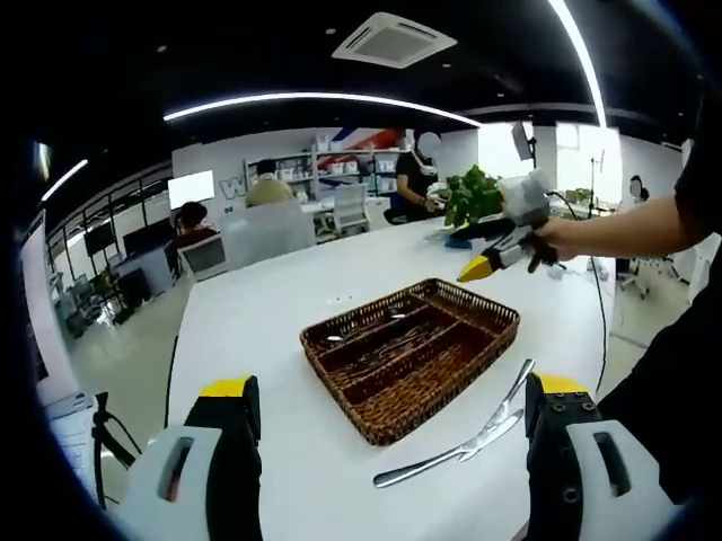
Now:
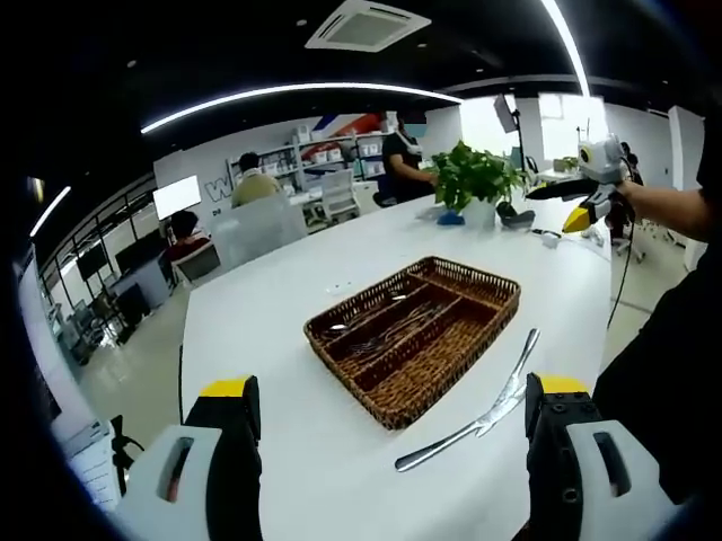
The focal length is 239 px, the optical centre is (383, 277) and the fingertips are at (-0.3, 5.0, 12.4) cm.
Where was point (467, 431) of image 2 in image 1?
[450, 455]
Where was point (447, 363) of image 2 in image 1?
[438, 385]
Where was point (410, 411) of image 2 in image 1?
[394, 429]
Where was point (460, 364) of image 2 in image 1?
[451, 388]
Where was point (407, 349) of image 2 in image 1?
[400, 368]
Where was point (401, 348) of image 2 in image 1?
[393, 366]
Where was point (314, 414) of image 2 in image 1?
[300, 421]
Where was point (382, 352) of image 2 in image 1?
[375, 368]
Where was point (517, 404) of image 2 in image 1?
[506, 431]
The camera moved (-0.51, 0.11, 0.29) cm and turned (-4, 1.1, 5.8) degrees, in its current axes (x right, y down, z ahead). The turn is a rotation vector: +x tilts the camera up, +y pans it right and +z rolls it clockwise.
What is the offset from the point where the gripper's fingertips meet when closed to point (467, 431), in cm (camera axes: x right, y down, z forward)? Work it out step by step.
Same point in image 1: (450, 455)
Lens distortion: too large to triangulate
Depth ≈ 23.8 cm
Right of the camera ≈ 10.4 cm
Down from the camera ≈ 19.2 cm
From the fingertips = (right, down, depth) - fingertips = (10.4, 19.2, 23.8) - (-0.3, 5.0, 12.4) = (10.7, 14.2, 11.4) cm
Between the fingers? no
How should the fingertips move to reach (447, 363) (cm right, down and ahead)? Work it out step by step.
Same point in image 1: (438, 385)
Lens distortion: small
Without the rotation = (438, 385) rotated by (4, -1.1, -5.8) degrees = (441, 359)
Disparity in x = 441 - 447 = -6 px, too small to triangulate
Depth ≈ 33.8 cm
Right of the camera ≈ 9.7 cm
Down from the camera ≈ 13.2 cm
From the fingertips = (right, down, depth) - fingertips = (9.7, 13.2, 33.8) - (-0.3, 5.0, 12.4) = (10.0, 8.2, 21.4) cm
Between the fingers? no
